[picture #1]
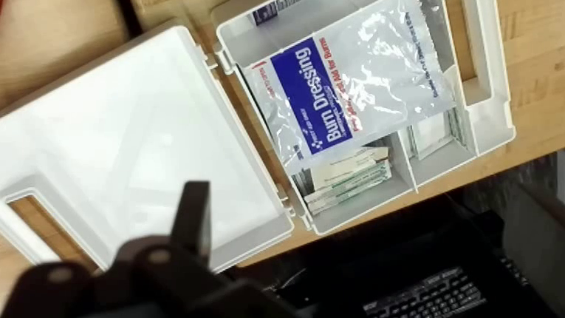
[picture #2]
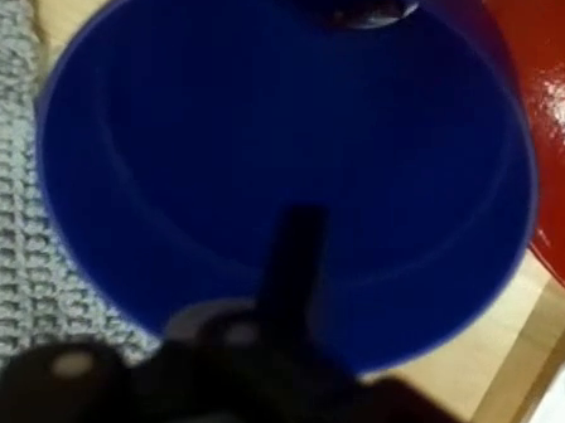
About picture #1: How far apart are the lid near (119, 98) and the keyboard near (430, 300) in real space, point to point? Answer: Around 0.860 m
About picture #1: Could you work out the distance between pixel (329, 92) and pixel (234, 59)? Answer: Around 0.080 m
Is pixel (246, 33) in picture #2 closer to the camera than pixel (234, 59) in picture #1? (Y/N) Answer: Y
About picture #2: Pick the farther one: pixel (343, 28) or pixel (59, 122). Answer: Pixel (343, 28)
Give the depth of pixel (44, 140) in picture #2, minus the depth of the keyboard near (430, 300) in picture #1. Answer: -0.923 m
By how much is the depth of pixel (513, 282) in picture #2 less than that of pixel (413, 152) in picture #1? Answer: 0.167 m
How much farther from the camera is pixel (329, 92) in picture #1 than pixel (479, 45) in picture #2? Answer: 0.280 m
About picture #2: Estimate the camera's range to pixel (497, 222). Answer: Around 0.174 m
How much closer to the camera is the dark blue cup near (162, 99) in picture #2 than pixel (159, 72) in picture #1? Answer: 0.202 m
